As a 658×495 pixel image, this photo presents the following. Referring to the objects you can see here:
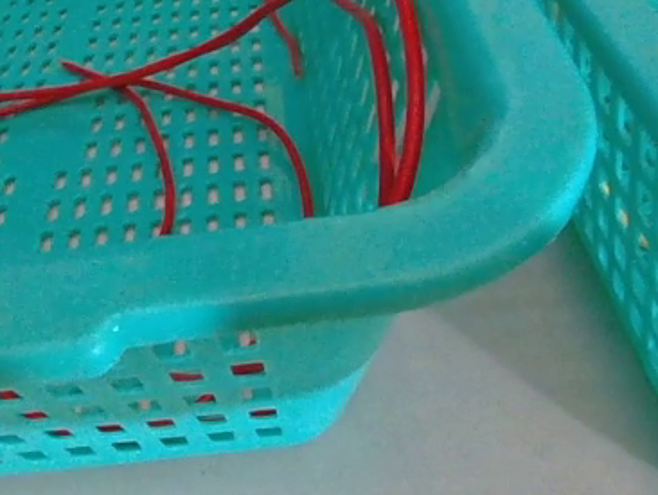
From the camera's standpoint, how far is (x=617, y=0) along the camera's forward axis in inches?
4.21

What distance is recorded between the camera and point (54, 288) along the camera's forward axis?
0.244ft

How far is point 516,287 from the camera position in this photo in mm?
203

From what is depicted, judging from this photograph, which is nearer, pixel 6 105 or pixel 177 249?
pixel 177 249

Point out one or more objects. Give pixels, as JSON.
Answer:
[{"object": "red cables", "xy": [87, 85]}]

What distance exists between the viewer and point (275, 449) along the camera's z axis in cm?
17.2

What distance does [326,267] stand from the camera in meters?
0.075

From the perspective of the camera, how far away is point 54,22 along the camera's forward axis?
0.314 metres

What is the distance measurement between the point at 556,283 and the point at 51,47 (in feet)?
0.761

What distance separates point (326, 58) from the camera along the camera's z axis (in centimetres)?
22.7

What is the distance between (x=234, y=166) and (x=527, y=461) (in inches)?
5.21

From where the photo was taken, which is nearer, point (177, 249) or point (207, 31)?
point (177, 249)

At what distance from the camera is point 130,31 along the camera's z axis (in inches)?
11.96

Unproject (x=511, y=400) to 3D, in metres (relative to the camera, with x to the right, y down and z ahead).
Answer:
(0.045, 0.038, 0.179)

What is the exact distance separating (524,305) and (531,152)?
0.121 meters

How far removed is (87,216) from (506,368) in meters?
0.137

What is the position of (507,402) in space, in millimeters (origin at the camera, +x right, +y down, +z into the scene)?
(44, 38, 179)

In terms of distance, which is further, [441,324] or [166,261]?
[441,324]
